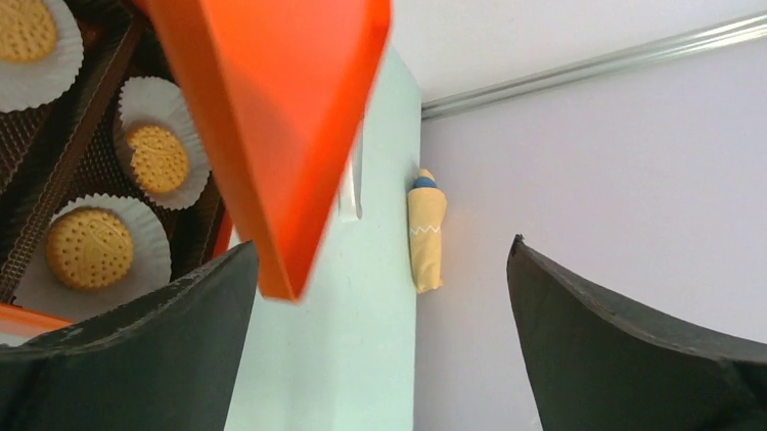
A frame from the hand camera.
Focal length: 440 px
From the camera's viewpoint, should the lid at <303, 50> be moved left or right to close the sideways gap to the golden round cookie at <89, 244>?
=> left
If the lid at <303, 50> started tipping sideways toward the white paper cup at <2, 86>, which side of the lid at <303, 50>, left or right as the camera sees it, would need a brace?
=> left
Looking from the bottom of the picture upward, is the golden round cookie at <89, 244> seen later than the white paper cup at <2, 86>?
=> no
